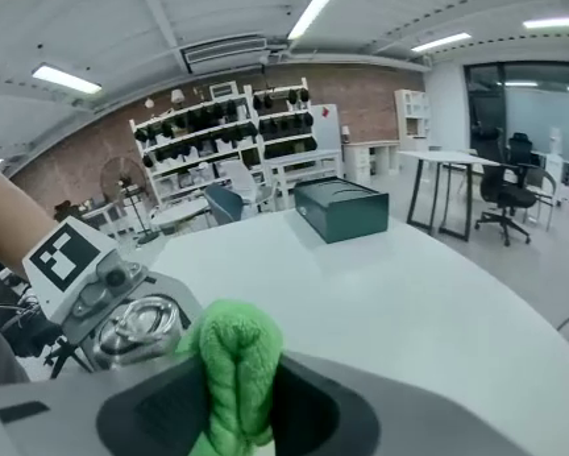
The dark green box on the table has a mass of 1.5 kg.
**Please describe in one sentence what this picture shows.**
A gripper holds a bunched green cloth near a white table bearing a dark green box, in a large room with shelves, desks and chairs in the background.

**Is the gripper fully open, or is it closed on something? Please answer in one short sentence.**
The gripper is closed on a green cloth.

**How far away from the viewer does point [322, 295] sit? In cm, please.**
Around 28 centimeters

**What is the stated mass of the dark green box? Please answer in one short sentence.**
The stated mass of the dark green box is 1.5 kg.

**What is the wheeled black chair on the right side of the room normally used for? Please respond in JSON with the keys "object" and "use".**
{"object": "wheeled black chair", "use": "sitting, typically while working at a desk or table"}

